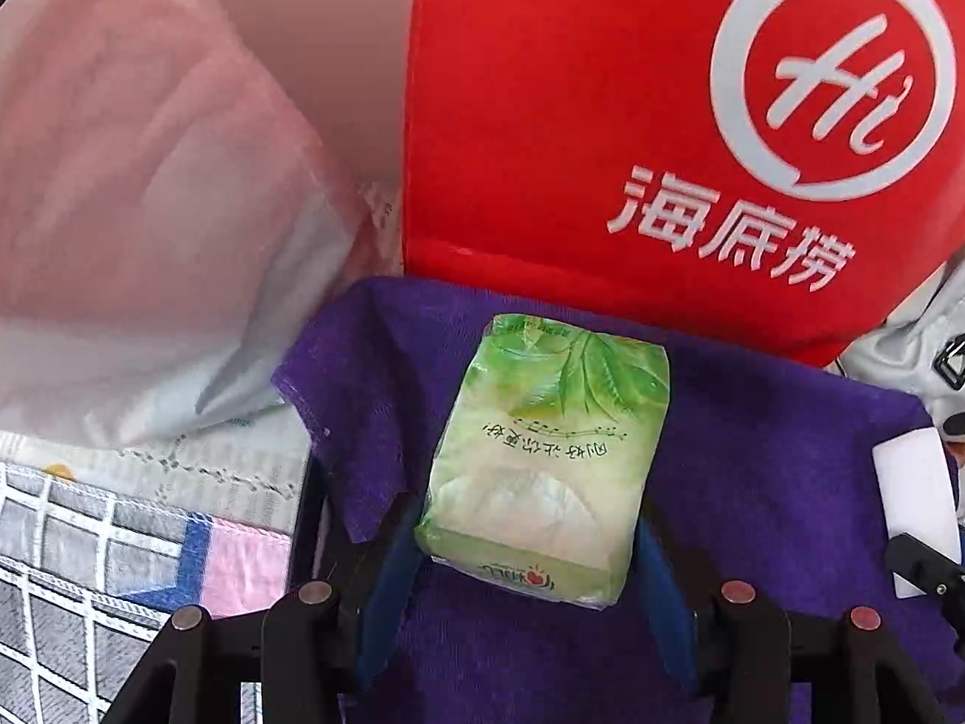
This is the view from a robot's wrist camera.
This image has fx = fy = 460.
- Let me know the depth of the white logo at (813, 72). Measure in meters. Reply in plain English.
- The camera is separated from the white logo at (813, 72) by 0.078 m.
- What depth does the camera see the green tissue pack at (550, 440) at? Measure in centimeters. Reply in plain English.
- The camera is separated from the green tissue pack at (550, 440) by 11.2 cm.
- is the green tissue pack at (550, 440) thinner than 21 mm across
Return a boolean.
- false
